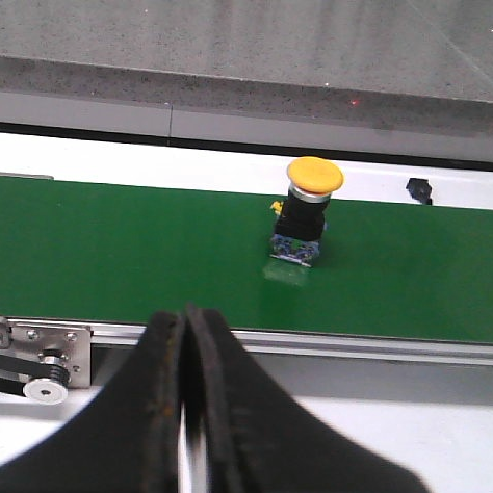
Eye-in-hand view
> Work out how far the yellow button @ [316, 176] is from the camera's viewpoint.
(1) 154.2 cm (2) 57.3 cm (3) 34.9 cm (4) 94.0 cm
3
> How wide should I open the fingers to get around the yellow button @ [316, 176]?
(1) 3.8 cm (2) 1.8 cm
1
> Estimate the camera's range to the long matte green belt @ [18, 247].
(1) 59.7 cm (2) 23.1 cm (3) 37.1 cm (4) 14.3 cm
3
